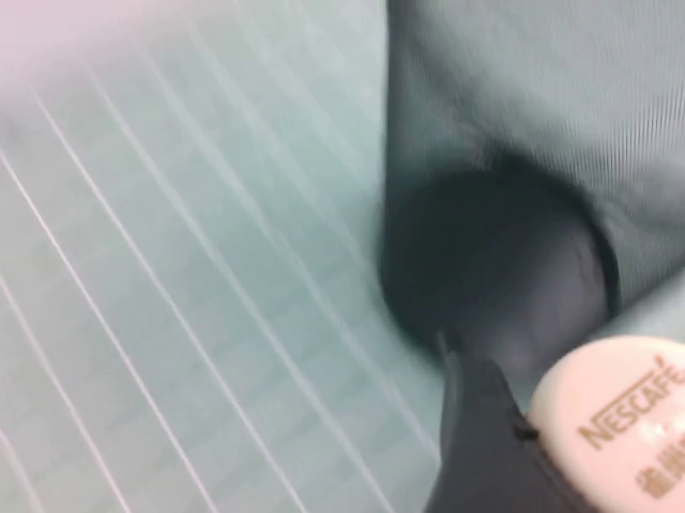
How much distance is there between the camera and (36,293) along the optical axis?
50.3 cm

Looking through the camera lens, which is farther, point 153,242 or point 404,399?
point 153,242

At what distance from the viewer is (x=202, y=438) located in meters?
0.458

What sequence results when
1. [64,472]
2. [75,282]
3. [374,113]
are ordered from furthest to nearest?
[374,113] > [75,282] > [64,472]

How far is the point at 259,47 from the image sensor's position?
0.598 metres

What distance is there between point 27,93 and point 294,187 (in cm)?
25.5

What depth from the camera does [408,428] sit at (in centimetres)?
45.5

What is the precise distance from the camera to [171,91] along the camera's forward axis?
0.578 m

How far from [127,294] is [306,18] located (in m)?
0.308

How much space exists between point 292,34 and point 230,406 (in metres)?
0.348

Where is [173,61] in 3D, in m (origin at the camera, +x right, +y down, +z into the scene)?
(-0.150, -0.186, 0.591)

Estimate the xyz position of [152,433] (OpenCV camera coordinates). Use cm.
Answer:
(-13.2, 11.9, 46.0)

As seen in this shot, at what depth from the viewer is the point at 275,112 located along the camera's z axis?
1.871 ft

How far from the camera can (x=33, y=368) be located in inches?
18.89

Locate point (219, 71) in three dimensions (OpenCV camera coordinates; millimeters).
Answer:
(-107, -176, 587)

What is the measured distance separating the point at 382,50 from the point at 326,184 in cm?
15.1

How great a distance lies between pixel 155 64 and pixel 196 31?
0.051m

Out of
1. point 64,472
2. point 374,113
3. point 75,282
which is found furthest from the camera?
point 374,113

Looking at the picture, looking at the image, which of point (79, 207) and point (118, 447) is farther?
point (79, 207)

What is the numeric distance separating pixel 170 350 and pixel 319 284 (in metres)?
0.122

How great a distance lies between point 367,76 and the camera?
58.7 cm

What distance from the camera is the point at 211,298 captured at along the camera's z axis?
50.0cm

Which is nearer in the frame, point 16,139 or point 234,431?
point 234,431
